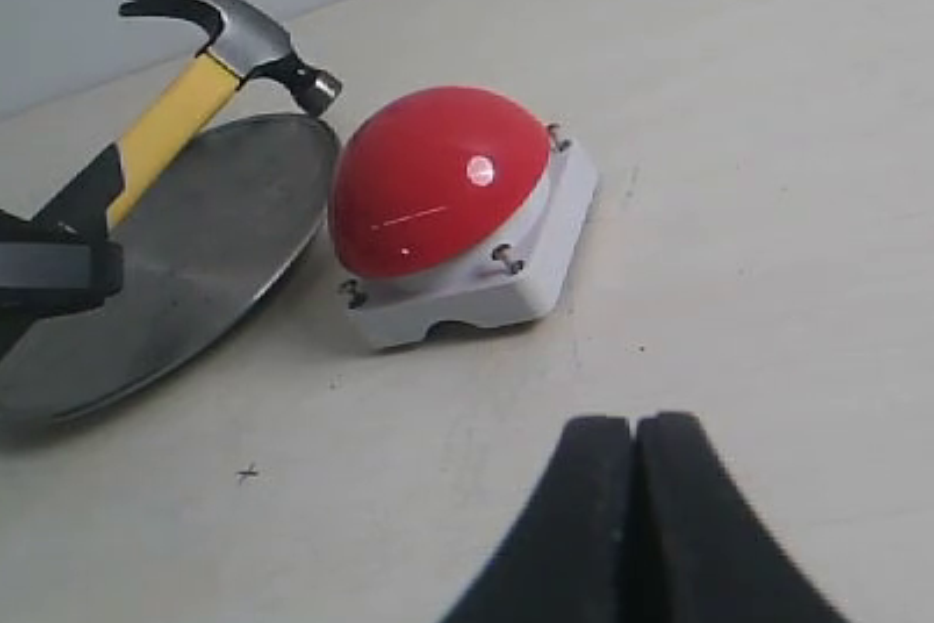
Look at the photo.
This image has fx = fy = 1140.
> Exceeds 120 mm in width: the red button near x=447, y=161? Yes or no?
No
> Let me check the distance from the red button near x=447, y=161 to the dull metal plate near x=214, y=235. Answer in mm.
234 mm
> Please tell me whether the red button near x=447, y=161 or the dull metal plate near x=214, y=235 is farther from the camera.
The dull metal plate
